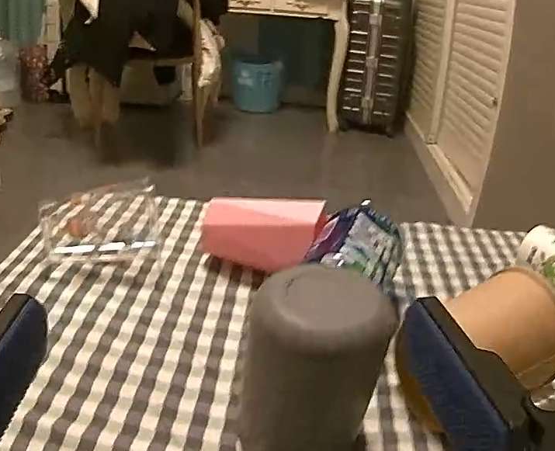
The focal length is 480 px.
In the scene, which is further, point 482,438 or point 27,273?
point 27,273

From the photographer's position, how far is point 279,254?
14.66 inches

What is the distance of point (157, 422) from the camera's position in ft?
0.83

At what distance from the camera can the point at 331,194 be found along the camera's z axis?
5.837ft

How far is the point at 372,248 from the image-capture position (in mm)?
331

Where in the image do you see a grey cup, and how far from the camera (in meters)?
[311, 369], 0.198 meters

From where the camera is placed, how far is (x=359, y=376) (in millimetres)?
205

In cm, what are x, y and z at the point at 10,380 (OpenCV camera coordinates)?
(-5.5, 3.5, 8.7)

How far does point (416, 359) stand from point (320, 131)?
7.702 ft

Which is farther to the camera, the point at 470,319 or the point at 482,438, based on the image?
the point at 470,319

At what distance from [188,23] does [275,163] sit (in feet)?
2.23

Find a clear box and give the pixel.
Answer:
[101, 232]

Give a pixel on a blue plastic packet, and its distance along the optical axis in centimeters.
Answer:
[357,241], 33.1 centimeters

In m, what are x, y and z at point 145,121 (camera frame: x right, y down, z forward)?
(-0.661, -0.519, 2.298)

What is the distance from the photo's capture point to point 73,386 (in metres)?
0.27

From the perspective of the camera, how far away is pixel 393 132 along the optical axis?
243.9cm

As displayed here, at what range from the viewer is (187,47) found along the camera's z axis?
5.952 ft

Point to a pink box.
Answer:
[265,232]

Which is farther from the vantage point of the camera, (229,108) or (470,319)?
(229,108)

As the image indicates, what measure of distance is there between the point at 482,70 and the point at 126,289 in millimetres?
1467

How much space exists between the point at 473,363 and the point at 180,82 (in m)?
2.51
